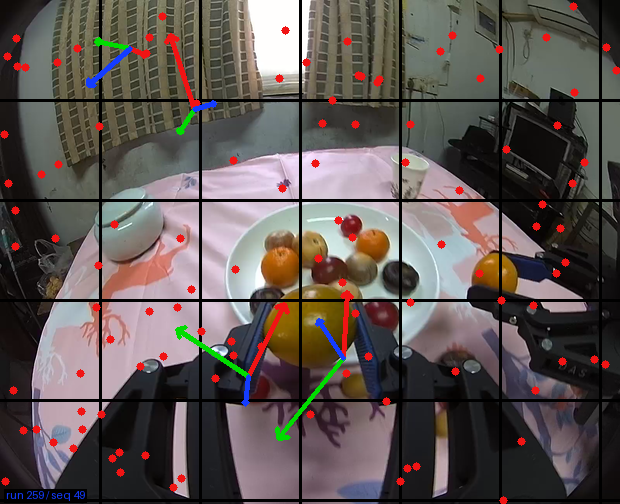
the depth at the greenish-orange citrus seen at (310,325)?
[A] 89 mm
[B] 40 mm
[A] 89 mm

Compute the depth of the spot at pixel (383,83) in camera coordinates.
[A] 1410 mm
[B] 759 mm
[B] 759 mm

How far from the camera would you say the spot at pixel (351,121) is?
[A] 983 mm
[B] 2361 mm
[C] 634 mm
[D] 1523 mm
[A] 983 mm

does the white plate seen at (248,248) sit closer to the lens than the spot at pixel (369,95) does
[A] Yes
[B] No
[A] Yes

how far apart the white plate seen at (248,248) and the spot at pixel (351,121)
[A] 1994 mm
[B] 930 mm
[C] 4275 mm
[B] 930 mm

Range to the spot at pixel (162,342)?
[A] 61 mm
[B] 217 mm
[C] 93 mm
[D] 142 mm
[B] 217 mm

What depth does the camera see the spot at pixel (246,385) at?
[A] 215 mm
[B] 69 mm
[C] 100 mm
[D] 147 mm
[B] 69 mm

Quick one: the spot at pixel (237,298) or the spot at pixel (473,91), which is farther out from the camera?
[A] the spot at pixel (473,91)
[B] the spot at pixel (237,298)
[A] the spot at pixel (473,91)

